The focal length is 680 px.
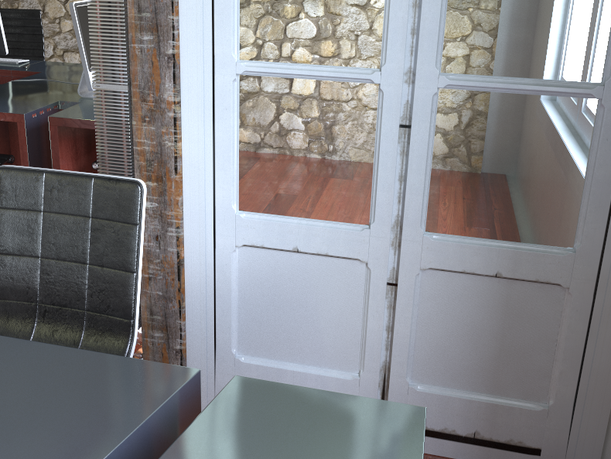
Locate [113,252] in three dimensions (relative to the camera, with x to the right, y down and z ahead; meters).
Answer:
(-0.49, 0.06, 1.75)

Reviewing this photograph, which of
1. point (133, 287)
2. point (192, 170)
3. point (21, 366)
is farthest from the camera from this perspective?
point (192, 170)

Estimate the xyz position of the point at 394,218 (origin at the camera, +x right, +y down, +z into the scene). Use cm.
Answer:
(25, -3, 196)

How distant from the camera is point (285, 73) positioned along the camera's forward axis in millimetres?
1841

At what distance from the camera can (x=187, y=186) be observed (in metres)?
2.03

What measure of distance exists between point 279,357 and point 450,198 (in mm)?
755

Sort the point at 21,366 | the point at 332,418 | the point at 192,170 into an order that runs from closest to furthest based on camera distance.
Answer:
the point at 332,418 < the point at 21,366 < the point at 192,170

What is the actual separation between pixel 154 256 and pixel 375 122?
0.81 meters

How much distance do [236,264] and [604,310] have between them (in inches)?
41.3

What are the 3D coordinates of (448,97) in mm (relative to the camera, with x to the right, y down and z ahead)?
(377, -348, 1792)

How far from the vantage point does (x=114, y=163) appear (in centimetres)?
205

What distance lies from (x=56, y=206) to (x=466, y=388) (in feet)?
4.26

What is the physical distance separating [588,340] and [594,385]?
0.48 feet

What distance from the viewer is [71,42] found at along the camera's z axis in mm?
5093

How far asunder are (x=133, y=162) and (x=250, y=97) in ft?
1.39

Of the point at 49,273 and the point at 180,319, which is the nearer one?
the point at 49,273

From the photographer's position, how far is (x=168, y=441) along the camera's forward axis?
137cm

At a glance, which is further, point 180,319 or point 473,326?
point 180,319

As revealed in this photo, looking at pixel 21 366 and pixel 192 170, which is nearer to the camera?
pixel 21 366

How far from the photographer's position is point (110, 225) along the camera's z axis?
1742 millimetres

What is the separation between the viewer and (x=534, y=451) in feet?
6.99

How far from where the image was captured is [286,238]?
79.9 inches

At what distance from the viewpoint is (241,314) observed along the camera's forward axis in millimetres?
2184
